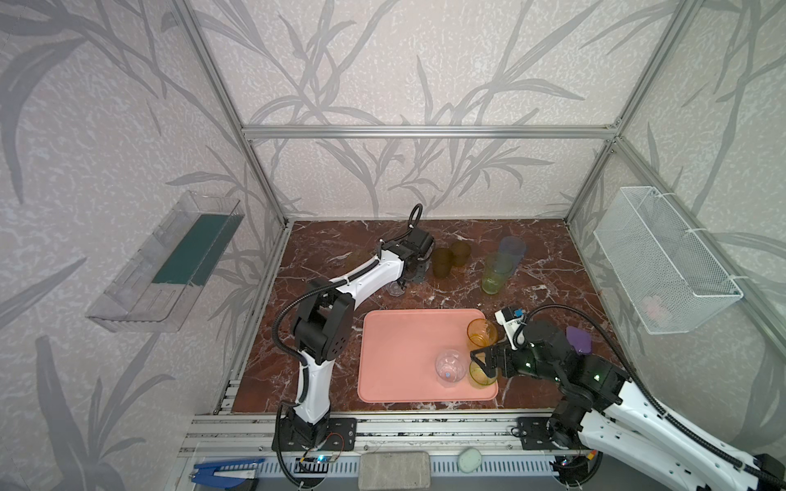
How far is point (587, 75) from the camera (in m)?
0.867
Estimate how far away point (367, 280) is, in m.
0.584
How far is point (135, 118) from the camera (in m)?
0.623
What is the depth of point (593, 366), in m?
0.536
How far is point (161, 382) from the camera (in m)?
0.687
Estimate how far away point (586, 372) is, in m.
0.529
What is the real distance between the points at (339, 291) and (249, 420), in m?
0.533
